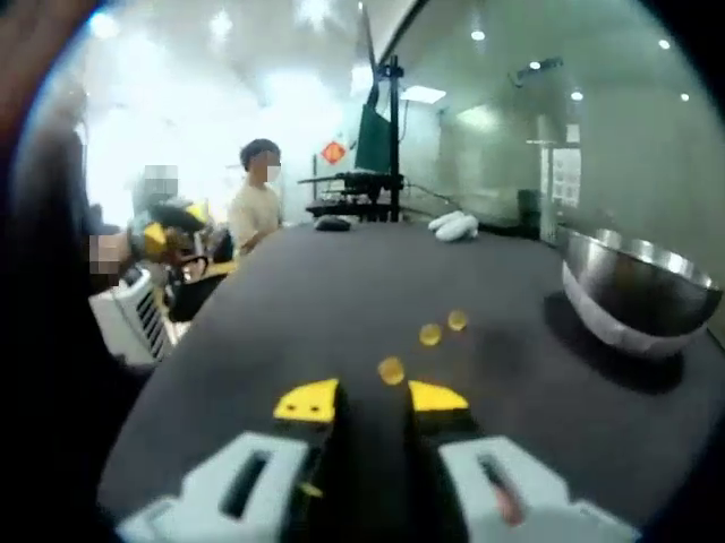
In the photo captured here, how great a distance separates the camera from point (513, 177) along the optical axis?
639mm

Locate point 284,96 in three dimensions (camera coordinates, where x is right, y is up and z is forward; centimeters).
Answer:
(-155.8, 309.6, 307.0)

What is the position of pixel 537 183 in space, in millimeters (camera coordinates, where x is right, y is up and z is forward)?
(478, 266, 543)

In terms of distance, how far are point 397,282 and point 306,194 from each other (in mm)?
4245

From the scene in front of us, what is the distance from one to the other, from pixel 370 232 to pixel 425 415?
541 millimetres

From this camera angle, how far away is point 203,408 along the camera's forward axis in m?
0.096

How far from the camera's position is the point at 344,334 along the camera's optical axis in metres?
0.182

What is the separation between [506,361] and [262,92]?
15.933ft

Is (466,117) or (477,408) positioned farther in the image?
(466,117)

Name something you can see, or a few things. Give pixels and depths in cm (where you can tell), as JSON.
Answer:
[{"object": "stainless steel bowl", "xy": [640, 301]}, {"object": "dark grey table", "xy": [306, 294], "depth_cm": 25.0}, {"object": "person", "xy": [255, 203]}]

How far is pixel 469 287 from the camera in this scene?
0.262 metres

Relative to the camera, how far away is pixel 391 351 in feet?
0.530

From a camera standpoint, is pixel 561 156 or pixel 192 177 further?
pixel 192 177

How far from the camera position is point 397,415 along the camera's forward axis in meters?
0.108

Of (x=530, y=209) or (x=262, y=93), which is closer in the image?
(x=530, y=209)

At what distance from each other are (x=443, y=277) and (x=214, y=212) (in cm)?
481.6

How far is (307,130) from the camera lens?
351.5 cm

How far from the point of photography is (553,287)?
0.256 meters
